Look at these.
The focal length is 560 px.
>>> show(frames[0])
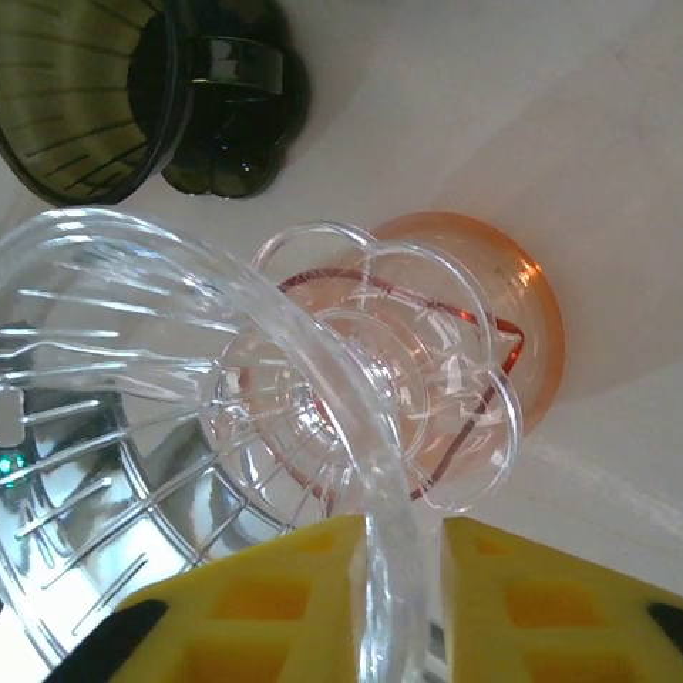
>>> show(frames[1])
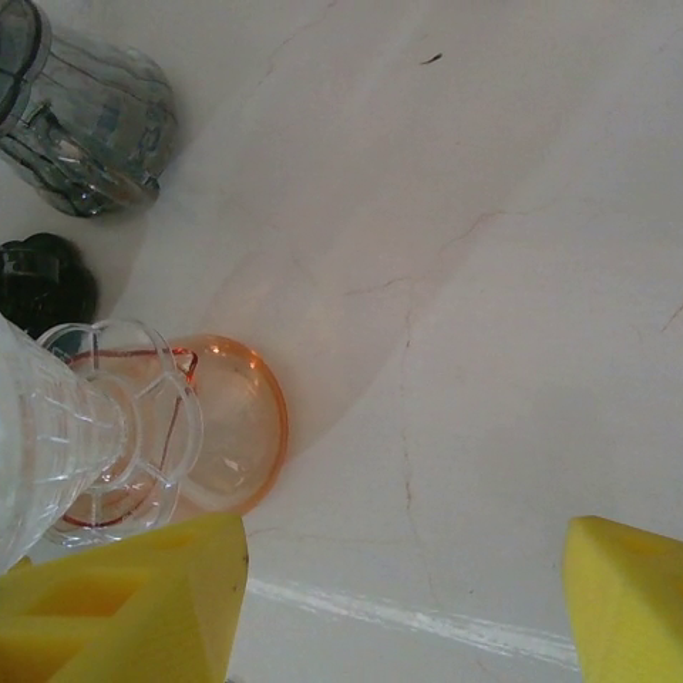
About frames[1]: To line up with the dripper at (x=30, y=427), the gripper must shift left.
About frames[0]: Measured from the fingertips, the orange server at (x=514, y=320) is 14.6cm away.
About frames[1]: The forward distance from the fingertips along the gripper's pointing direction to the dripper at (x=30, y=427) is 5.3cm.
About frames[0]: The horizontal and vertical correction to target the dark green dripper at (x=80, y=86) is 13.7cm left and 6.4cm up.
